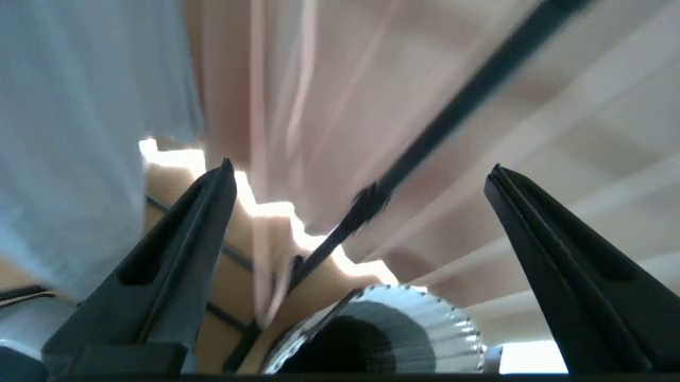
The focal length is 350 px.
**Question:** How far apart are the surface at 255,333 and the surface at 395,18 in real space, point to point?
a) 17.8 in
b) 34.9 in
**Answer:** b

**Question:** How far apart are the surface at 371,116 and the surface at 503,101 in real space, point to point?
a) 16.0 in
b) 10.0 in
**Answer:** b

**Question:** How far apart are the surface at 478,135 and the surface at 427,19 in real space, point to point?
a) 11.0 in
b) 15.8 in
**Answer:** a

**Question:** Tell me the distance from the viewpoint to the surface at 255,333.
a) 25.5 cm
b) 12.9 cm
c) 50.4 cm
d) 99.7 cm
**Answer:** d

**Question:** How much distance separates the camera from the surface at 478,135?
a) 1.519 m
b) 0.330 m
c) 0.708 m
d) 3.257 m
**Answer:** c

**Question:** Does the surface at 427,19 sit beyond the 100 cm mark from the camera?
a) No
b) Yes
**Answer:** a

